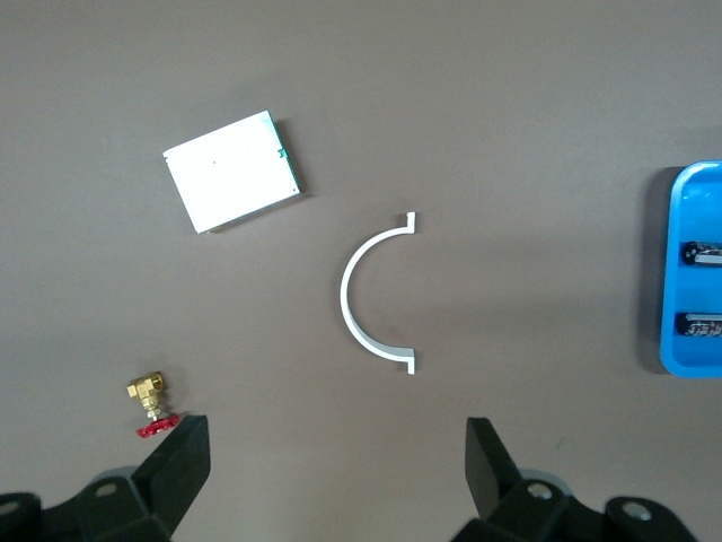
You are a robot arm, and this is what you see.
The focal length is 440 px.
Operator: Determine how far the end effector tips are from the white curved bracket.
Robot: 387 millimeters
